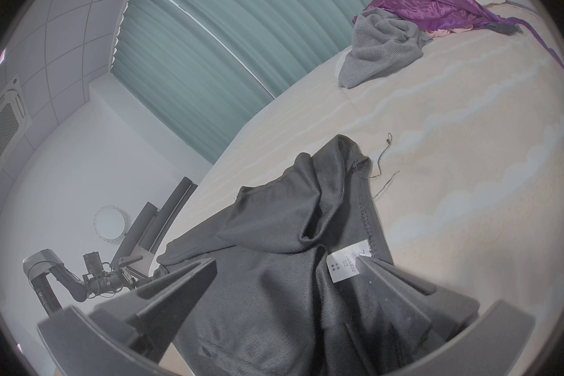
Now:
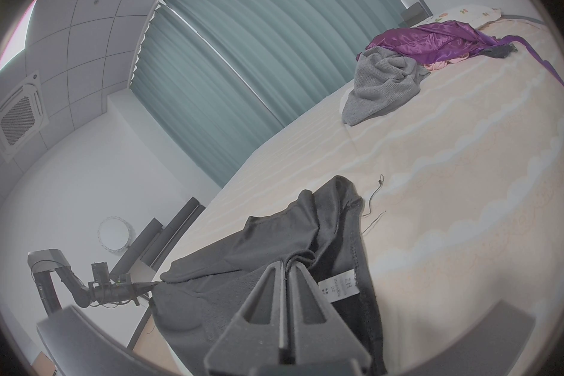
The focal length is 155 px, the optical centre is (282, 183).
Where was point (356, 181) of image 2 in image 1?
[360, 141]
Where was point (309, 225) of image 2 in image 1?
[309, 191]
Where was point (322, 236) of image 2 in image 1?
[326, 202]
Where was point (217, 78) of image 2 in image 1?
[202, 50]
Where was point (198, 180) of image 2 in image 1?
[189, 159]
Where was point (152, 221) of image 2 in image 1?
[146, 205]
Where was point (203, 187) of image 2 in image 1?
[196, 166]
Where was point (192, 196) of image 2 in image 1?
[184, 175]
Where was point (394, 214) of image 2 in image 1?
[408, 174]
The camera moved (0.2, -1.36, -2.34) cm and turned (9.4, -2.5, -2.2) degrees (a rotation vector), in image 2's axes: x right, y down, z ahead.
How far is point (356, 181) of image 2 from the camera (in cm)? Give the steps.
Match in image 1: (360, 141)
Lens distortion: too large to triangulate
Depth by eye ≈ 17.9 cm
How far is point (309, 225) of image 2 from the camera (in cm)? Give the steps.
Match in image 1: (309, 191)
Lens distortion: small
Without the rotation = (309, 191) rotated by (-9.4, 2.5, 2.2) degrees = (316, 218)
Parallax in x = 316 − 309 = 7 px, too small to triangulate
Depth by eye ≈ 15.9 cm
